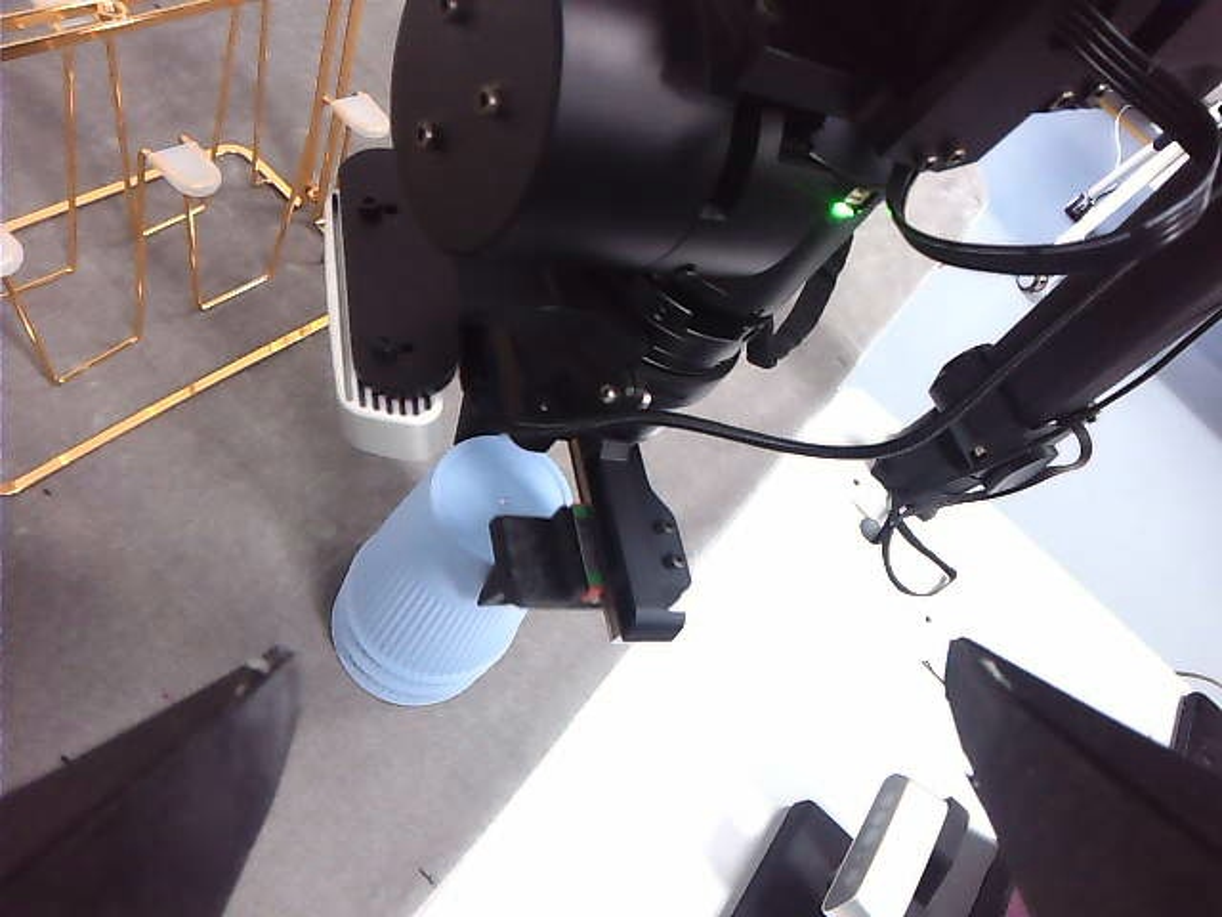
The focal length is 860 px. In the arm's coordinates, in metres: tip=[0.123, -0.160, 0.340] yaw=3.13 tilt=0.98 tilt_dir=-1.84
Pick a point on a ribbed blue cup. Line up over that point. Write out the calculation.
Ribbed blue cup: pixel (413, 635)
Going straight down, the gripper lands at: (362, 908)
Error right in the image ≈ -0.003 m
Error up in the image ≈ 0.097 m
Image right, in the arm's axes = (cos(yaw), sin(yaw)) = (cos(3.13), sin(3.13)) = (-1.000, 0.012)
Image up, in the arm's axes = (-sin(yaw), cos(yaw)) = (-0.012, -1.000)
Move = error right × image right + error up × image up = -0.003 × (-1.000, 0.012) + 0.097 × (-0.012, -1.000) = (0.002, -0.097) m
Goal = tip + move = (0.123, -0.160) + (0.002, -0.097) = (0.125, -0.257) m
Distance to move = √(0.002² + (-0.097)²) = 0.097 m
Lined up before moving (within 0.02 m)? 0.097 ≥ 0.02, so no
